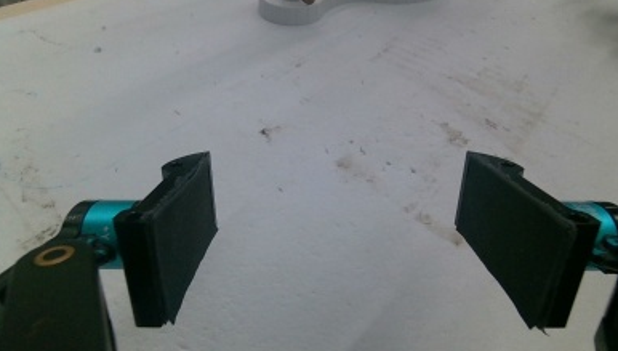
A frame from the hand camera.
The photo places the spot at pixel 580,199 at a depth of 18.9 cm.
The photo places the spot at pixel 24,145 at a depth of 19.0 cm.
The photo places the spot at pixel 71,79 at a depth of 23.0 cm.
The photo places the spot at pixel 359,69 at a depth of 25.6 cm.
